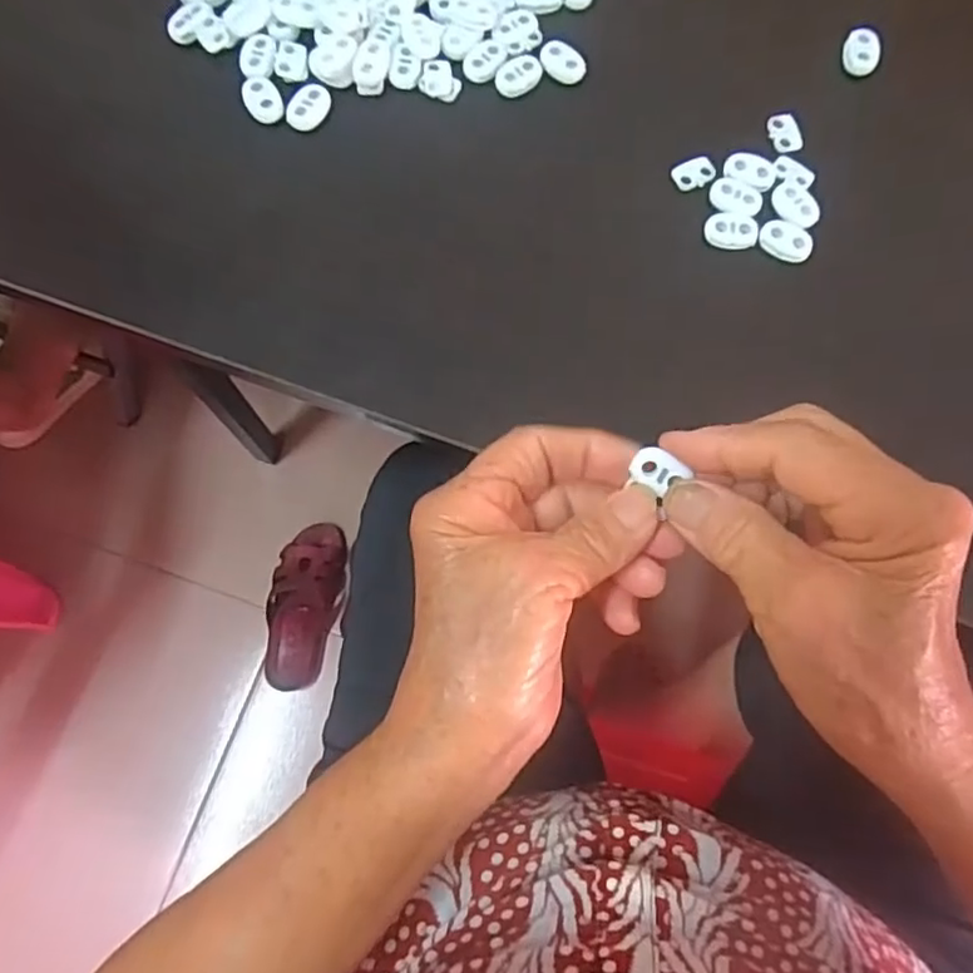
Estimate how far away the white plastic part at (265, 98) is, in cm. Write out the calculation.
Edge pixels: (262, 77), (262, 124)
Physical size ~ 2.1 cm
Apparent size = 124 - 77 = 47 px
Focal length ~ 740 px
Depth = focal length * physical size / apparent size = 740 * 2.1 / 47 = 33.1 cm
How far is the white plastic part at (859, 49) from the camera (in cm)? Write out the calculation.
Edge pixels: (861, 27), (861, 78)
Physical size ~ 2.4 cm
Apparent size = 78 - 27 = 51 px
Depth = focal length * physical size / apparent size = 740 * 2.4 / 51 = 34.8 cm
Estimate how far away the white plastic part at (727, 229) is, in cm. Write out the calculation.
Edge pixels: (703, 231), (759, 231)
Physical size ~ 2.4 cm
Apparent size = 759 - 703 = 56 px
Depth = focal length * physical size / apparent size = 740 * 2.4 / 56 = 31.7 cm
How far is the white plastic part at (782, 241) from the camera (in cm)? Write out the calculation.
Edge pixels: (760, 229), (811, 254)
Physical size ~ 2.4 cm
Apparent size = sqrt((811 - 760)**2 + (254 - 229)**2) = 57 px
Depth = focal length * physical size / apparent size = 740 * 2.4 / 57 = 31.2 cm
